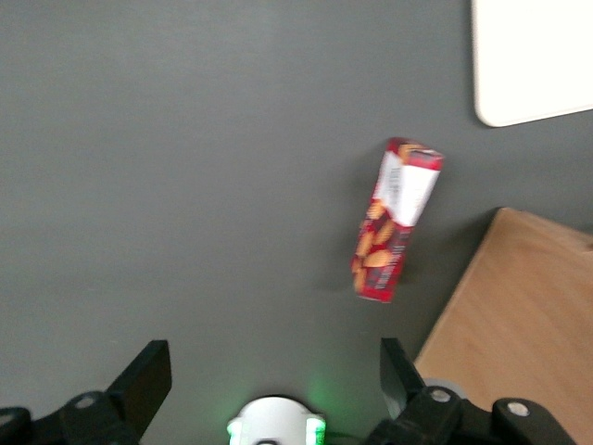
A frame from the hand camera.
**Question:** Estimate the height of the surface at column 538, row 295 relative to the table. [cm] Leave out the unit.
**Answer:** 16.0

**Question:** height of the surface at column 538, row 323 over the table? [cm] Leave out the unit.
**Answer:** 18.2

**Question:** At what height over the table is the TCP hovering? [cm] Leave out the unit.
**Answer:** 39.9

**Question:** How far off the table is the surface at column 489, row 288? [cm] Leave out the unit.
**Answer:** 8.0

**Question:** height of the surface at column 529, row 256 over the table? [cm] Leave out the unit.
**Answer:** 11.4

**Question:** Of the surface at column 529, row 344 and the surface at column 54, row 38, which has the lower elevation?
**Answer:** surface at column 54, row 38

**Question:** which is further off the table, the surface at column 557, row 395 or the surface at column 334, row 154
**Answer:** surface at column 557, row 395

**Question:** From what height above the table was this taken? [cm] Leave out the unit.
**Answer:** 53.2

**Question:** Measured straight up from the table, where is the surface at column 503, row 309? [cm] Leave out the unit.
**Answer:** 12.6

